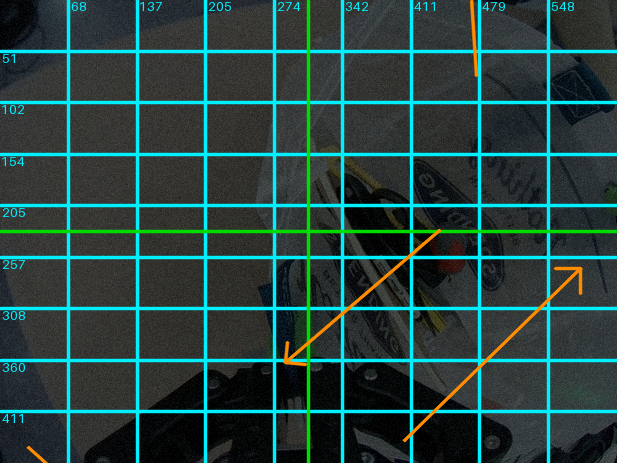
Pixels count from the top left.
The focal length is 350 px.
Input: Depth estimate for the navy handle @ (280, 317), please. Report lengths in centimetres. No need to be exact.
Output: ~12 cm
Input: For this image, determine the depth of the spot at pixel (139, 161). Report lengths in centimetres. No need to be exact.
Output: ~33 cm
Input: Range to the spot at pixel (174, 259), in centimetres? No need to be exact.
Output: ~34 cm
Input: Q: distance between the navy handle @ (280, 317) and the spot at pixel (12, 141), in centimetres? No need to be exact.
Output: ~41 cm
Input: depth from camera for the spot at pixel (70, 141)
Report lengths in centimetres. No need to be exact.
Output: ~31 cm
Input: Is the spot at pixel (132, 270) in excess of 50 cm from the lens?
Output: No
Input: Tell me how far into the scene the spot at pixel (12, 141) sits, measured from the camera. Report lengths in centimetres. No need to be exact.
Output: ~29 cm
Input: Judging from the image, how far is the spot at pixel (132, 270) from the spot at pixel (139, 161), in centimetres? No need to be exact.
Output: ~11 cm
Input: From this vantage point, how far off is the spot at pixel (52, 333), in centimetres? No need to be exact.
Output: ~31 cm
